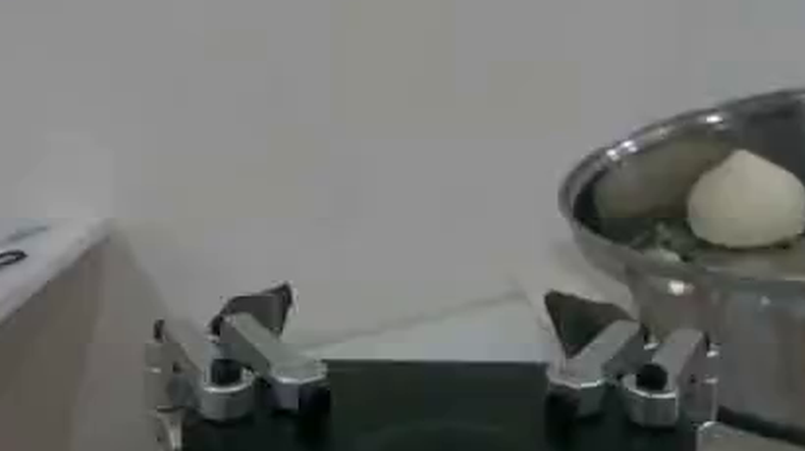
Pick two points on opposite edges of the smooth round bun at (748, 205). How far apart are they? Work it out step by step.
Actual size ≈ 6.5 cm
Endpoints: (748, 150), (748, 248)
Apparent size = 248 - 150 = 98 px
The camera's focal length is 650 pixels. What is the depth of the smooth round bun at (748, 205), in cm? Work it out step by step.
Depth = focal length · actual size / apparent size = 650 · 6.5 / 98 = 43.1 cm
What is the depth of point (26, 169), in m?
0.759
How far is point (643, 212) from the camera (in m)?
0.452
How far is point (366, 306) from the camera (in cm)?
77.2
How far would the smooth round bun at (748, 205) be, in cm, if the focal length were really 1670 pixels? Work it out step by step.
Depth = focal length · actual size / apparent size = 1670 · 6.5 / 98 = 110.8 cm
